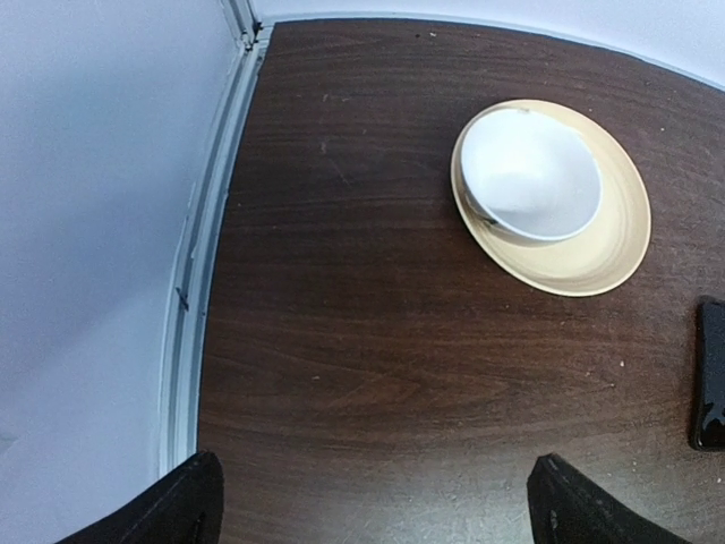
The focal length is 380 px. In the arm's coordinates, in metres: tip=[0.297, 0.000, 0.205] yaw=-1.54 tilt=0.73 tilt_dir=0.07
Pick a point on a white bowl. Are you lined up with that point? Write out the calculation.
White bowl: pixel (532, 178)
Spot straight below the gripper: (384, 429)
Error right in the picture: about 0.132 m
Error up in the picture: about 0.207 m
Picture right, in the arm's axes = (cos(yaw), sin(yaw)) = (cos(-1.54), sin(-1.54)) = (0.031, -1.000)
Picture up, in the arm's axes = (-sin(yaw), cos(yaw)) = (1.000, 0.031)
Move = error right * picture right + error up * picture up = 0.132 * (0.031, -1.000) + 0.207 * (1.000, 0.031) = (0.211, -0.126) m
New position = tip + move = (0.297, 0.000) + (0.211, -0.126) = (0.508, -0.126) m
Distance to move = sqrt(0.211^2 + (-0.126)^2) = 0.246 m
Lined up (within 0.02 m)? 0.246 >= 0.02, so no
